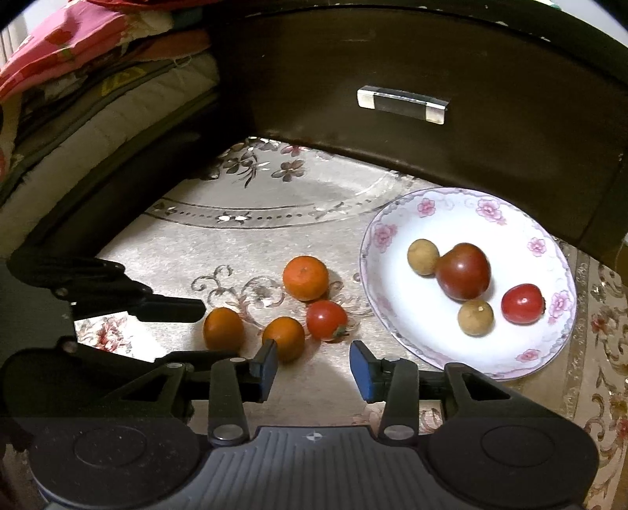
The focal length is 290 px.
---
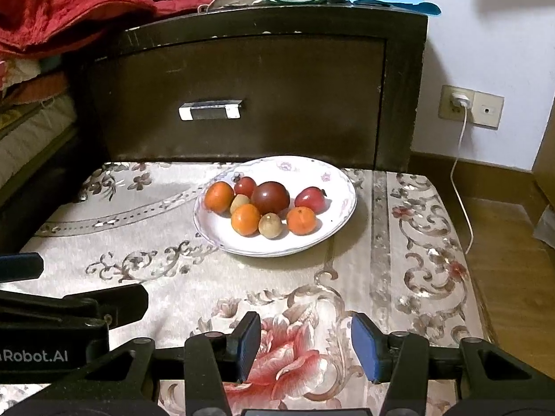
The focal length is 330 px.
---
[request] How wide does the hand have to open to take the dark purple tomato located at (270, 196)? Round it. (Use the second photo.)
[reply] 4 cm
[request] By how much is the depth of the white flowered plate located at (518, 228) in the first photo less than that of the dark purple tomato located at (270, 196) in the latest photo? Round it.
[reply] 13 cm
